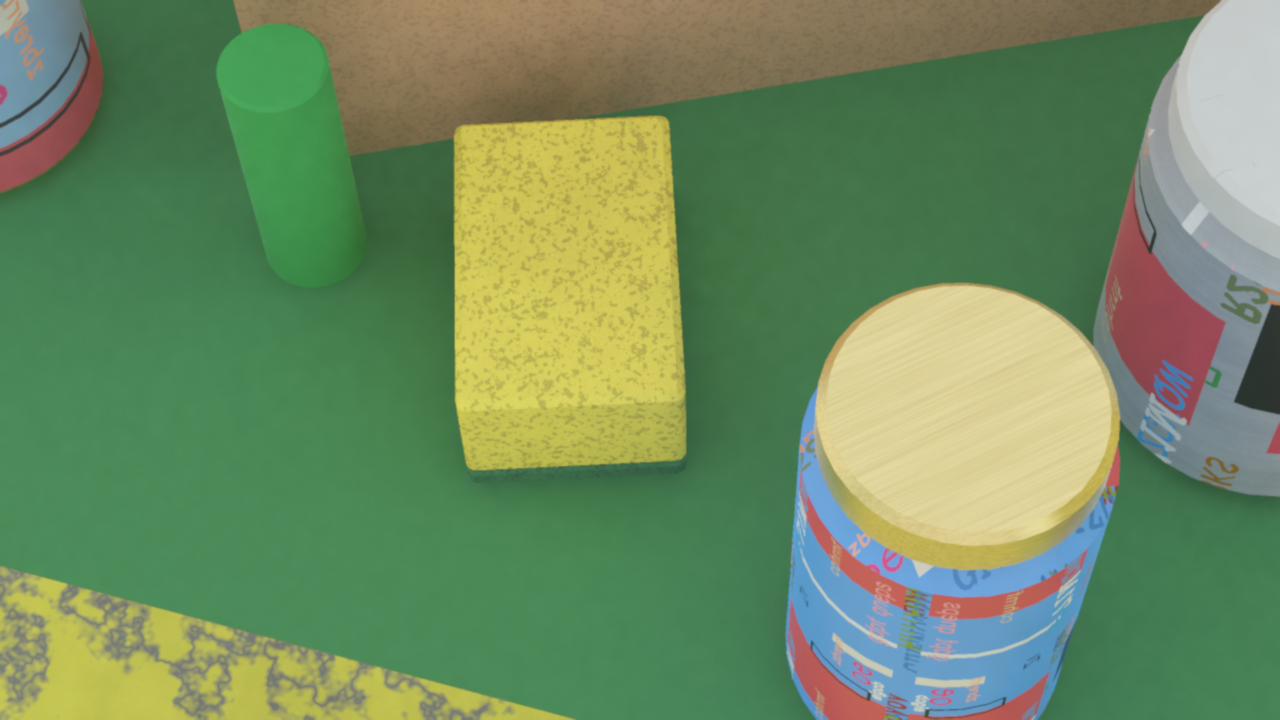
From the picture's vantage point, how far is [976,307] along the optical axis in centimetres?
49.7

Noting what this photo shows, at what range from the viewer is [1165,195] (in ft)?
1.778

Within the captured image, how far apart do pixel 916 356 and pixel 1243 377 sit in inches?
4.31

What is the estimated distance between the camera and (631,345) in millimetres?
590

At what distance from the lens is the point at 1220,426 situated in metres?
0.582

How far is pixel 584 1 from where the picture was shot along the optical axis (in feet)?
2.077

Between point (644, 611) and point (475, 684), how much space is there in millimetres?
46

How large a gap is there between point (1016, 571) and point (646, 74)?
0.753 ft

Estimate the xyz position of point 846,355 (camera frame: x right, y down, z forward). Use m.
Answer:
(0.042, -0.001, 0.492)

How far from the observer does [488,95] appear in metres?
0.660

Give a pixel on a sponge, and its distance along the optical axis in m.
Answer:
(567, 300), 0.597 m

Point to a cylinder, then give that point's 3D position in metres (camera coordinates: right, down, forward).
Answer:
(293, 153), at (-0.086, -0.051, 0.595)

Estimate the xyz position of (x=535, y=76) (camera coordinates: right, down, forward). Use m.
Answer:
(-0.029, -0.078, 0.656)

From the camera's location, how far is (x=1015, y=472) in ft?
1.566

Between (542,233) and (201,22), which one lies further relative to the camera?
(201,22)

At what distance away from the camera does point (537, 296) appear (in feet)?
1.961

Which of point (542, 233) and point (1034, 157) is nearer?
point (542, 233)

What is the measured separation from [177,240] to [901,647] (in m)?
0.252
